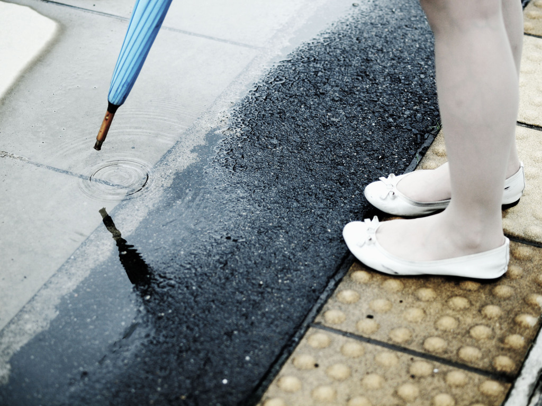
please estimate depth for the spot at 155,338 roughly 1159 millimetres
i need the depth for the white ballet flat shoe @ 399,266 roughly 1234 millimetres
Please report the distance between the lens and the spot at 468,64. roughly 1079 millimetres
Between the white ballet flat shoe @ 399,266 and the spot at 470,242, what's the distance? roughly 112 millimetres
